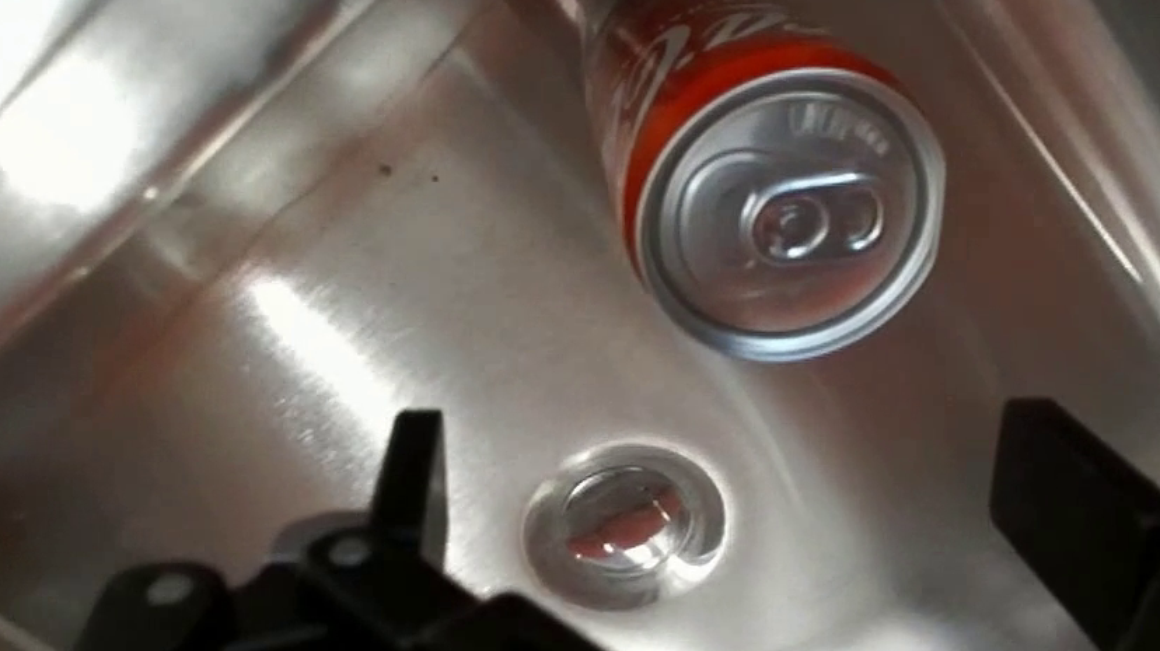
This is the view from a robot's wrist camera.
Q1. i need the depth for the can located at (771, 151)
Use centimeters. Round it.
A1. 17 cm

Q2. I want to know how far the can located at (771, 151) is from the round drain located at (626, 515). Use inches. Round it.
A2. 7 in

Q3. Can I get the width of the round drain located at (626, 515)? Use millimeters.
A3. 65 mm

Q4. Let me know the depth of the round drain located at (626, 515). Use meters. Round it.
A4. 0.33 m

